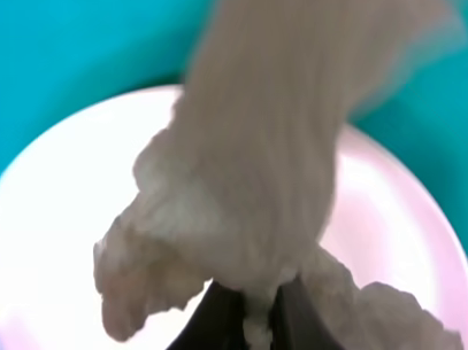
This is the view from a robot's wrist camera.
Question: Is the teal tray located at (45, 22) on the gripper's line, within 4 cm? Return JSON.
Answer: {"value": false}

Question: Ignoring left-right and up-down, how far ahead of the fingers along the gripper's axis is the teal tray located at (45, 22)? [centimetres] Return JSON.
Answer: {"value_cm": 6.9}

